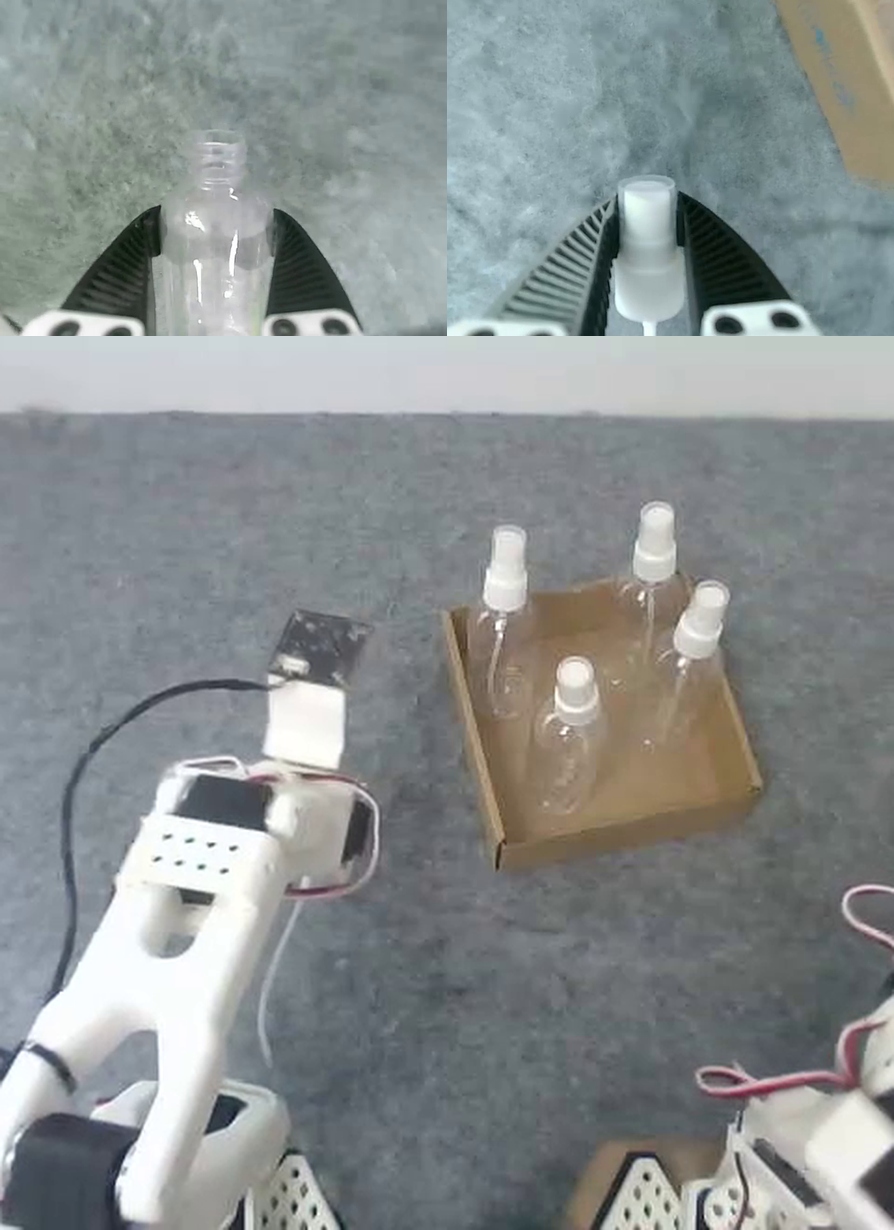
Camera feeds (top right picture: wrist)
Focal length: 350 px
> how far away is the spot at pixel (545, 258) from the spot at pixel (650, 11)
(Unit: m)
Approximately 0.11 m
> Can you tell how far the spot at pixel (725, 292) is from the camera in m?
Approximately 0.09 m
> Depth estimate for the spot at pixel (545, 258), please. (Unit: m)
Approximately 0.10 m
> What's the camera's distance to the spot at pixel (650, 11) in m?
Approximately 0.15 m
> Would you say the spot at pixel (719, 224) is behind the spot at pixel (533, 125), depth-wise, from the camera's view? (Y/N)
N
